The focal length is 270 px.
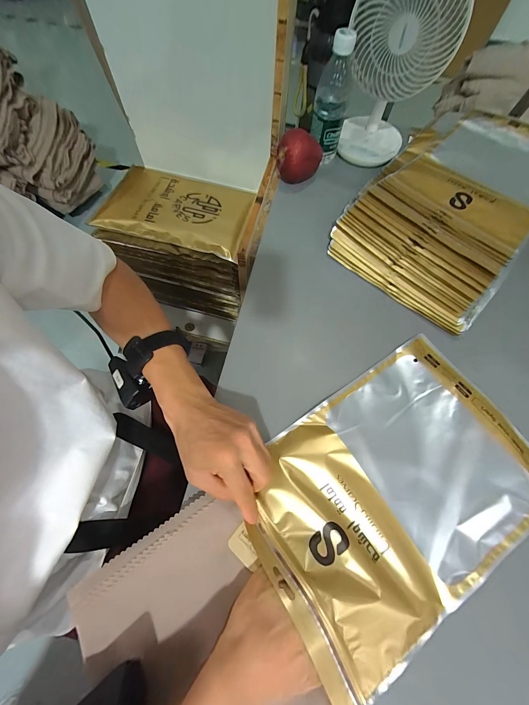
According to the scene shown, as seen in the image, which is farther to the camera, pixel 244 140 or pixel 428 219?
pixel 244 140

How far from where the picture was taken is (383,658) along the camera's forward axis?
9.81 inches

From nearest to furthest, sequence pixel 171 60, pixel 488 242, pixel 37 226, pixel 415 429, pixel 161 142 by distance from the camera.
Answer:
pixel 37 226 < pixel 415 429 < pixel 171 60 < pixel 488 242 < pixel 161 142

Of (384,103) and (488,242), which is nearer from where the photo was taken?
(488,242)

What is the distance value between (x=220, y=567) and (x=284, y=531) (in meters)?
0.075

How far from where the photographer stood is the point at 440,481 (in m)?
0.323

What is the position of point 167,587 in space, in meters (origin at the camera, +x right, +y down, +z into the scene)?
(-0.098, 0.237, 0.270)

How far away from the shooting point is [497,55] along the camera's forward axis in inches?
33.66

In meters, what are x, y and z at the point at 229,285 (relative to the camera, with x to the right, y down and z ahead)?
(-0.086, -0.165, 0.655)

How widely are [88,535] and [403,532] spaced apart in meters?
0.366

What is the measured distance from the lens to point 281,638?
0.750 ft

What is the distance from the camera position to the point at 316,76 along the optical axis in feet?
1.572

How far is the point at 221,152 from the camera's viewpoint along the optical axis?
1.973 feet

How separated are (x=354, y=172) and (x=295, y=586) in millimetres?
655

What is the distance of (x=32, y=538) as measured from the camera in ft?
0.869

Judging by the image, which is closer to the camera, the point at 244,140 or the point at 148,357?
the point at 148,357

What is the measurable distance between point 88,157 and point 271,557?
1.665 m

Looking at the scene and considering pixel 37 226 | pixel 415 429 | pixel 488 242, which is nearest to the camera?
pixel 37 226

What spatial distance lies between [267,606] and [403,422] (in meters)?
0.251

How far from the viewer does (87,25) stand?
480 mm

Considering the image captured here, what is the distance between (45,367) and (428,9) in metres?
0.691

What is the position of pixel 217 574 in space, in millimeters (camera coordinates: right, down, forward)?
(-48, 229, 277)

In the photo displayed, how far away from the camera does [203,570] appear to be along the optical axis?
0.277 m
